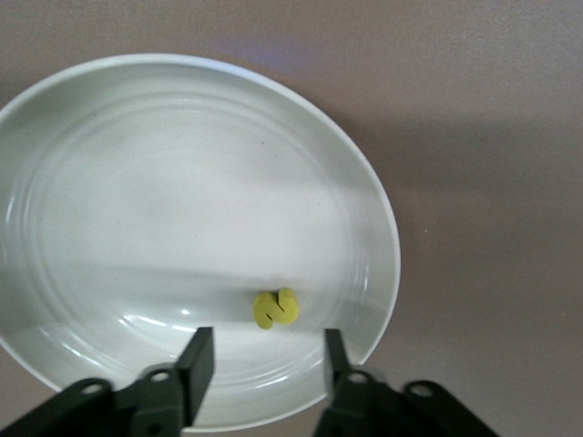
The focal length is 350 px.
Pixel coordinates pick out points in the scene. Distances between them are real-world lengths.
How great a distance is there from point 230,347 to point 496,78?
0.626ft

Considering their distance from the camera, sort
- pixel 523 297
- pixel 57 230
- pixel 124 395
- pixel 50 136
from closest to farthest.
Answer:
pixel 124 395 < pixel 50 136 < pixel 57 230 < pixel 523 297

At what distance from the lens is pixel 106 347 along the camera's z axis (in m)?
0.197

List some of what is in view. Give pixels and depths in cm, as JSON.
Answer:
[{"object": "beige plate", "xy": [108, 117], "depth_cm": 14.9}]

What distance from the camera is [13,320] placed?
17.4 centimetres

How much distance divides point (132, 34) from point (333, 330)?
149 mm

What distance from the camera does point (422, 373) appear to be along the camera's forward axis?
0.219 meters

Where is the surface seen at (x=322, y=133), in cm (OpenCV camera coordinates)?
(1.1, -3.5, 14.3)

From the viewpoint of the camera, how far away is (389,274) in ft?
0.541

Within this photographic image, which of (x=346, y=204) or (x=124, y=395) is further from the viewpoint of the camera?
(x=346, y=204)

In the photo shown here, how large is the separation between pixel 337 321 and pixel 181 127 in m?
0.126

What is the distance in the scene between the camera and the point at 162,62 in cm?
12.5

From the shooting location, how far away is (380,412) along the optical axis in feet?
0.344

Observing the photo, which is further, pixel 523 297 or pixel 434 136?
pixel 523 297

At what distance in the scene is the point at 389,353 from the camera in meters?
0.212

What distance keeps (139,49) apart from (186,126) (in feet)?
0.115

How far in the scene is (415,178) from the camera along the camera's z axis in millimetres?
170

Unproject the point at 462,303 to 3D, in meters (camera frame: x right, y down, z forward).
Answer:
(0.096, 0.048, 0.199)
